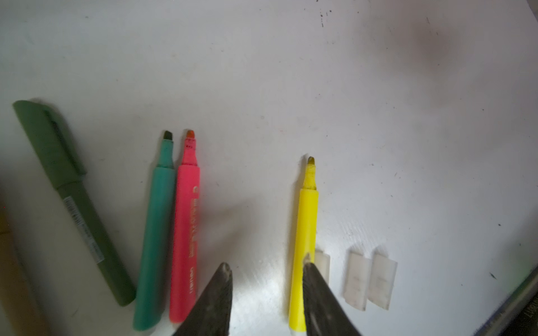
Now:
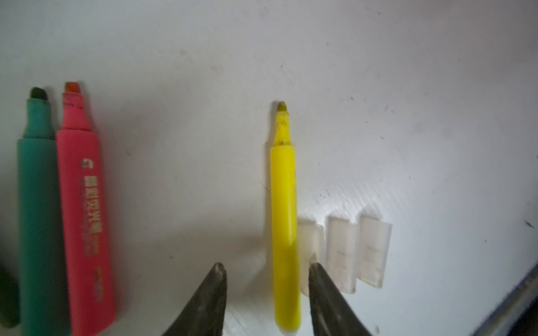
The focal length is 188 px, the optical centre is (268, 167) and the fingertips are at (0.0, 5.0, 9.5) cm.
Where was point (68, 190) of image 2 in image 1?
[182, 208]
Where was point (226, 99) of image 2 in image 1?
[286, 153]
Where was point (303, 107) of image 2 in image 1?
[335, 165]
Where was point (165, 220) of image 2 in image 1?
[236, 237]
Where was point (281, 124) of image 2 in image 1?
[309, 174]
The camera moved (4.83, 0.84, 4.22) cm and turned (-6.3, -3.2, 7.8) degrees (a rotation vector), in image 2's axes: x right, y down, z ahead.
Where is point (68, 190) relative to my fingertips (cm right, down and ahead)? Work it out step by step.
Same point in image 1: (182, 208)
Lens distortion: small
Corrected for the turn = (182, 208) rotated by (6.3, 3.2, -7.8) degrees = (201, 196)
Disparity in x = 201 - 68 = 133 px
Pixels from centre = 201 - 268 = -67 px
Depth = (focal length × move right - pixels from centre × move ahead) / disparity = (188 × 4.83 - (-67) × 4.22) / 133 = (908.04 - (-282.74)) / 133 = 1190.78 / 133 = 9.0 cm
Right of the camera = (x - centre x) × depth / focal length = (68 - 268) × 9.0 / 188 = -9.6 cm
Down from the camera = (y - centre y) × depth / focal length = (190 - 167) × 9.0 / 188 = 1.1 cm
From the fingertips = (right, down, depth) - fingertips = (-9.6, 1.1, 9.0) - (0.0, 5.0, 9.5) = (-9.6, -3.9, -0.5) cm
Between the fingers? no
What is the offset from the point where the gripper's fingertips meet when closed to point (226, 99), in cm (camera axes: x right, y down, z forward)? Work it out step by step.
Same point in image 1: (286, 153)
Lens distortion: small
Corrected for the turn = (286, 153) rotated by (6.3, 3.2, -7.8) degrees = (293, 129)
Disparity in x = 293 - 226 = 67 px
Pixels from centre = 293 - 268 = 25 px
Depth = (focal length × move right - pixels from centre × move ahead) / disparity = (188 × 4.83 - 25 × 4.22) / 67 = (908.04 - 105.5) / 67 = 802.54 / 67 = 12.0 cm
Right of the camera ≈ -2.6 cm
Down from the camera ≈ -4.1 cm
From the fingertips = (right, down, depth) - fingertips = (-2.6, -4.1, 12.0) - (0.0, 5.0, 9.5) = (-2.6, -9.1, 2.5) cm
Between the fingers? no
